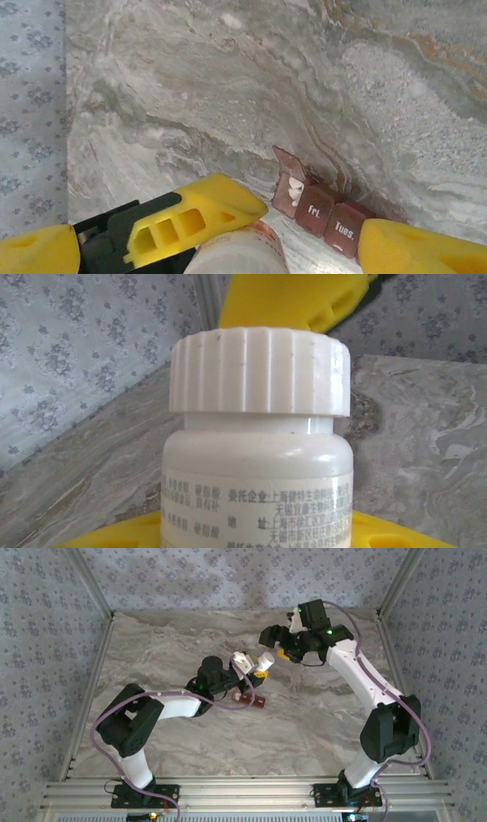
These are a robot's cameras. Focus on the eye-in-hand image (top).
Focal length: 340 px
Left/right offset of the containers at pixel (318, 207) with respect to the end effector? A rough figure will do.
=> Around 9 centimeters right.
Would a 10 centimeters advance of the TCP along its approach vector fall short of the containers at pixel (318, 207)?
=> yes
